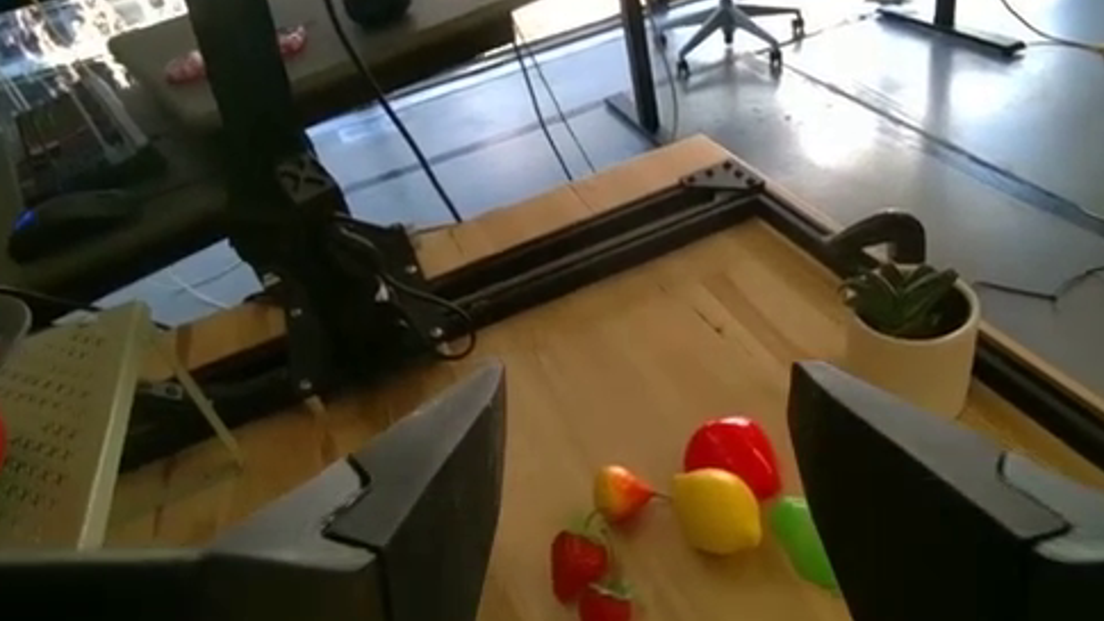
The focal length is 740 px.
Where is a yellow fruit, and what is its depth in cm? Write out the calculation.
Position in the image: (715, 503)
Edges: (706, 470), (727, 554)
Apparent span = √((727 − 706)² + (554 − 470)²) = 87 px
Actual span ≈ 4.5 cm
Distance = focal length × actual span ÷ apparent span = 740 × 4.5 ÷ 87 = 38.3 cm
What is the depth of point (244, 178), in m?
0.518
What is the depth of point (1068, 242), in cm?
184.2
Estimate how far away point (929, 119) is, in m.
2.490
